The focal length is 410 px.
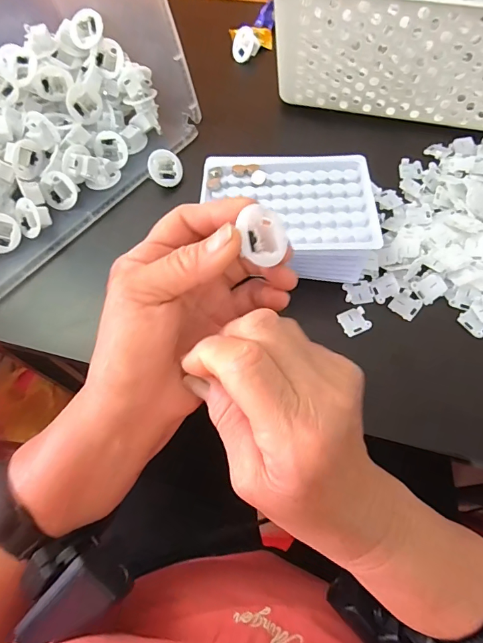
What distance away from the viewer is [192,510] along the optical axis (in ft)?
1.335

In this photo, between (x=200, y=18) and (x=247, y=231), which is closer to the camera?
(x=247, y=231)

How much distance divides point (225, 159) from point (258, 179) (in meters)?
0.041

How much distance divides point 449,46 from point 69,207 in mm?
349

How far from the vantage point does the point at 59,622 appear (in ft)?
0.796

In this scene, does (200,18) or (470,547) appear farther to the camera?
(200,18)

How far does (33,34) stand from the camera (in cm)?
36.7

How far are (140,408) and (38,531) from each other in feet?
0.318

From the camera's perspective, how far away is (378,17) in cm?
32.0

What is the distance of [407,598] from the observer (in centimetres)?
19.9

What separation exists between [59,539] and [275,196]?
10.77 inches

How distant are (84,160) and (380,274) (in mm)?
275

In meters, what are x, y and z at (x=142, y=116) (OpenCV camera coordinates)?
(-0.095, -0.198, 0.393)

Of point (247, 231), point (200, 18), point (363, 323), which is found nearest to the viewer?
point (247, 231)

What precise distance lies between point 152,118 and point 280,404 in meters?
0.344

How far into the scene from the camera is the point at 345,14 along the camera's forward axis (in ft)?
1.065

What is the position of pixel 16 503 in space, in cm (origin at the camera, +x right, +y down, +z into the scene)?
(-12.6, 10.2, 22.7)

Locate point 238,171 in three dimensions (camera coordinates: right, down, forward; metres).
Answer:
(-0.002, -0.122, 0.332)

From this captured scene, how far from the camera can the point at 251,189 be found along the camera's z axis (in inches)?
12.78

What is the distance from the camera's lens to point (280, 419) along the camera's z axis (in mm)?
167

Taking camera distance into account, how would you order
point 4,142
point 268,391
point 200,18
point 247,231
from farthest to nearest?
point 200,18 → point 4,142 → point 247,231 → point 268,391

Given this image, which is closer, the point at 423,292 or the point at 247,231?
the point at 247,231

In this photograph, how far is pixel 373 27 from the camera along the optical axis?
0.327m
